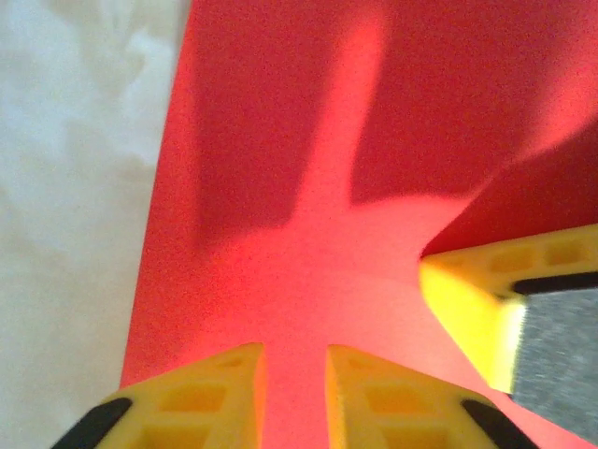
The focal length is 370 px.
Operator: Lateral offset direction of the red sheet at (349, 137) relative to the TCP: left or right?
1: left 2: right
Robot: 2
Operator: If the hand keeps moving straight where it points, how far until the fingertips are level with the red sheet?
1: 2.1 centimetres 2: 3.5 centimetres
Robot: 2
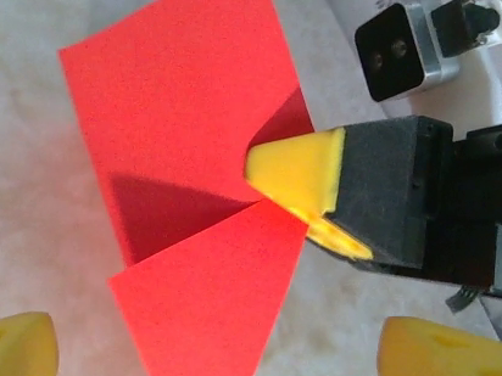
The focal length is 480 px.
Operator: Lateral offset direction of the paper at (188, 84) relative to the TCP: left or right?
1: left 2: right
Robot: 1
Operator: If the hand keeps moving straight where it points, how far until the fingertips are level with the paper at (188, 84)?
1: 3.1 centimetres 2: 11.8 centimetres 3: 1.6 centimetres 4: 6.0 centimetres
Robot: 2
